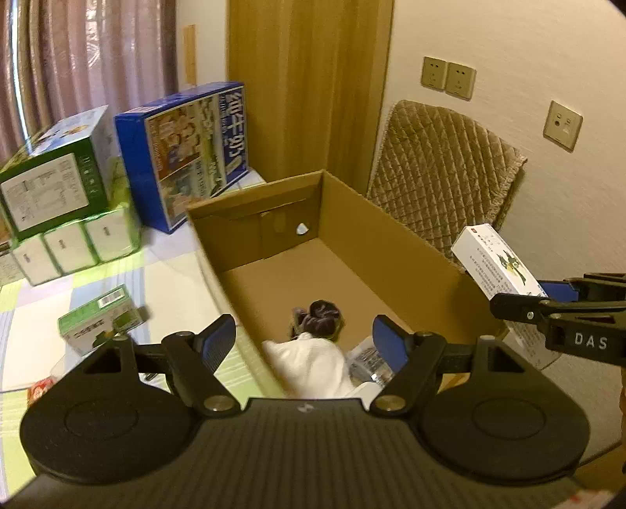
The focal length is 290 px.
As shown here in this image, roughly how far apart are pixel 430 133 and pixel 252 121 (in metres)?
0.468

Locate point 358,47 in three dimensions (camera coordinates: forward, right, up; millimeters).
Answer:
(691, 152, 578)

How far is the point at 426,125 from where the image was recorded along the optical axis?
692 mm

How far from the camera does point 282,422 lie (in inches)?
2.14

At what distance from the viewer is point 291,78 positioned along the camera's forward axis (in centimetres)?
65.9

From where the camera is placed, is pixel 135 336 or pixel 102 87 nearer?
pixel 135 336

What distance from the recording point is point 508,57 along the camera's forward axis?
0.449 m

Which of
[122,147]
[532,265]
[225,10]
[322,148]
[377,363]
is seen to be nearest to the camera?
[377,363]

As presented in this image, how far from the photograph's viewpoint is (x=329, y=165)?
0.905 m

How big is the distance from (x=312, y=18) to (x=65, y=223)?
0.714 m

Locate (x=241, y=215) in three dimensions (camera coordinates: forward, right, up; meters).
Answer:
(0.397, -0.089, 0.046)

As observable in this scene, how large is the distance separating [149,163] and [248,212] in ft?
0.651

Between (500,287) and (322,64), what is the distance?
72.9 centimetres

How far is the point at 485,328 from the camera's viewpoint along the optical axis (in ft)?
0.848

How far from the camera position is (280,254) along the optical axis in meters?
0.482

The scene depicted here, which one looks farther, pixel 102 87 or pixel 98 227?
pixel 102 87

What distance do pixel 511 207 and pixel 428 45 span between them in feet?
1.642

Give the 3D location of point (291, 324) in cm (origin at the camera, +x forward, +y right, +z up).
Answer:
(37.7, -1.8, -10.0)

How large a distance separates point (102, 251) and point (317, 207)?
385 millimetres

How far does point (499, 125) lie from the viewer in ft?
1.820

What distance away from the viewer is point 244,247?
0.435 metres

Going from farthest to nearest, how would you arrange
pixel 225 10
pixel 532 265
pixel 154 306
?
pixel 532 265
pixel 225 10
pixel 154 306

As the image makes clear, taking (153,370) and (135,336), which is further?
(135,336)
